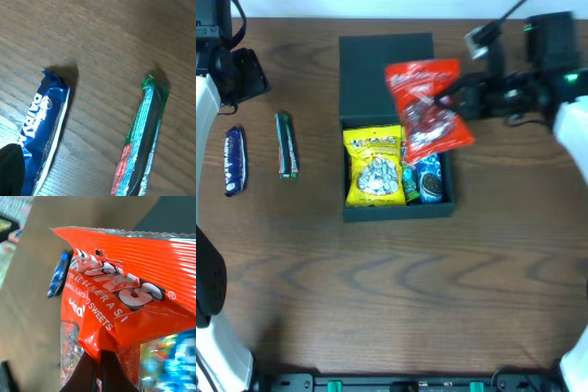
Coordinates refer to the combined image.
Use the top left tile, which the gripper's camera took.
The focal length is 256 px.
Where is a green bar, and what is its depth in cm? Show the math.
Position in the image: (141, 138)
Edges: (125, 140), (154, 148)
Span in the image = sqrt((154 - 125)**2 + (148 - 140)**2) = 30 px
Actual span ~ 2.9 cm
Depth = focal length * actual span / span in the image = 256 * 2.9 / 30 = 24.7 cm
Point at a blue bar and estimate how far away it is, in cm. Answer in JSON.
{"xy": [44, 122], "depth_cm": 24.1}
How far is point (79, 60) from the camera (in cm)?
26.9
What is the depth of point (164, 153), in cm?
27.2
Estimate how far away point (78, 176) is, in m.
0.27
